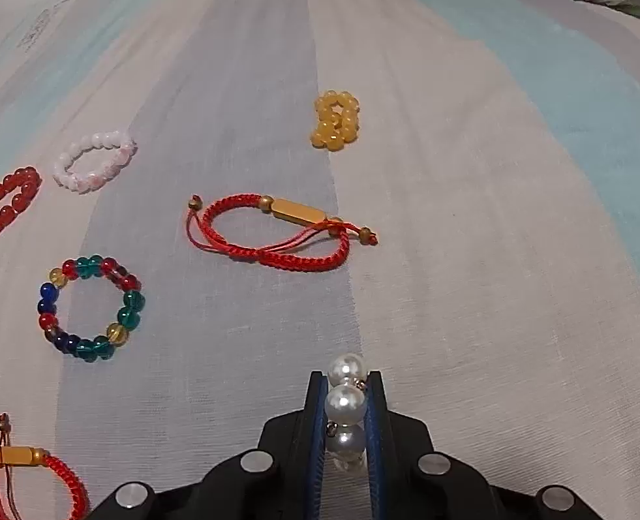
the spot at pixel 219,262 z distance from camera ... 7.4 inches
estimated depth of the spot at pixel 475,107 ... 9.5 inches
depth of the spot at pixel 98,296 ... 7.4 inches
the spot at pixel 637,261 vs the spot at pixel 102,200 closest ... the spot at pixel 637,261
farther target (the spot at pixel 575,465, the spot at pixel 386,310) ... the spot at pixel 386,310
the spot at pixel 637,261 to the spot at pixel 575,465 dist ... 4.3 inches
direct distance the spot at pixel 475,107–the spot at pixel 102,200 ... 9.9 inches
